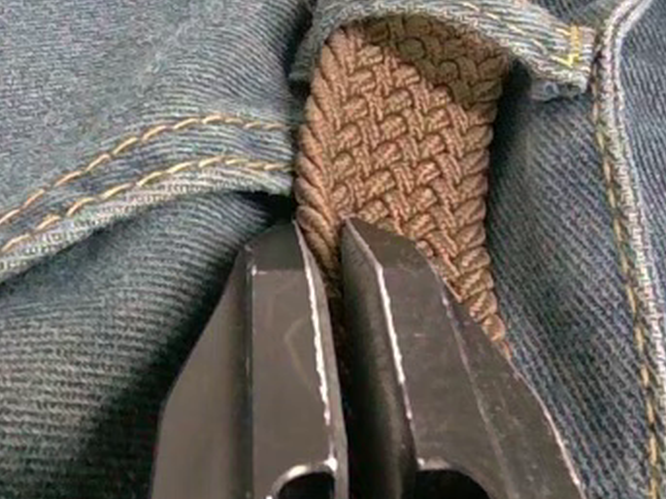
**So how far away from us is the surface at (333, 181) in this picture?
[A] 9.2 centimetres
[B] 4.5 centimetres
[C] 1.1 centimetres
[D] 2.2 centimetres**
[A]

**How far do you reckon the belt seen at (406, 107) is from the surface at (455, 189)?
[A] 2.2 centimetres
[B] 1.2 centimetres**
[B]

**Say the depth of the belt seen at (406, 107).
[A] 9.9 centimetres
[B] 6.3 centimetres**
[A]

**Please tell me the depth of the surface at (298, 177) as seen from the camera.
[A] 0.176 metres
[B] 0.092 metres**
[B]

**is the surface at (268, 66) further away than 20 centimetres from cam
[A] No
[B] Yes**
[A]

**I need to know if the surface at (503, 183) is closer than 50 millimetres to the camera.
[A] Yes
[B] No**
[B]

